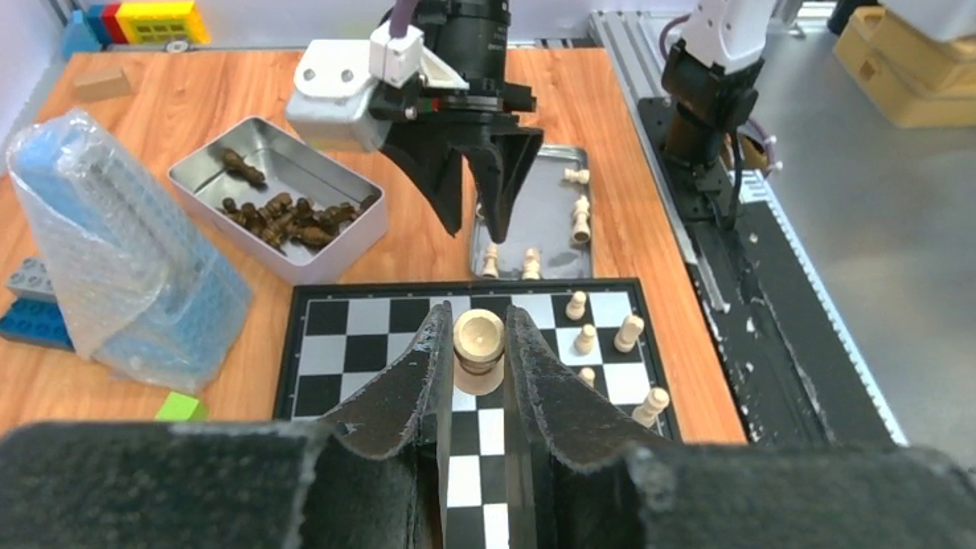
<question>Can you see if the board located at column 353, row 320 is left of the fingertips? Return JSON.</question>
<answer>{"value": true}</answer>
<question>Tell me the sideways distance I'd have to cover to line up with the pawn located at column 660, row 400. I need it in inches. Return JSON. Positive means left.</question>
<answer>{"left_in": -5}</answer>
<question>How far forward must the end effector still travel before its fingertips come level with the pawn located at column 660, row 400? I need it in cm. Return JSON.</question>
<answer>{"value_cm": 10}</answer>
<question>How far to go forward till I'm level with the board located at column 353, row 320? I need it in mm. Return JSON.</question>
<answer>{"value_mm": 184}</answer>
